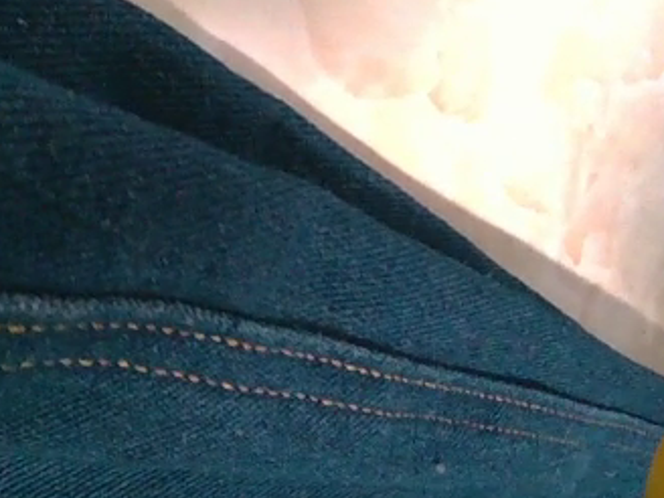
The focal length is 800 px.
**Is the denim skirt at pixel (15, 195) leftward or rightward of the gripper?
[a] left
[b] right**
a

